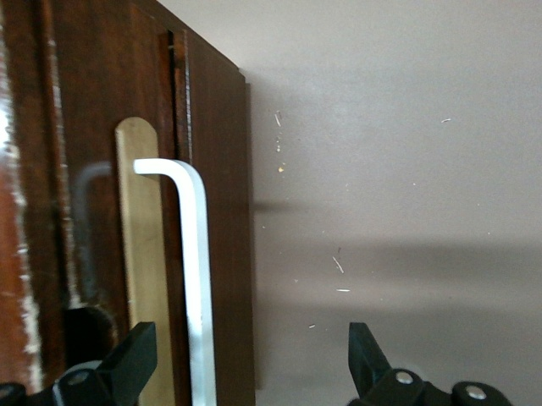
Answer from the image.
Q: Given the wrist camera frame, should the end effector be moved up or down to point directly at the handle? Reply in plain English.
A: Go up to aim at the handle.
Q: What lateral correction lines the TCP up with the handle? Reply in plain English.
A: From here, 2.7 cm left.
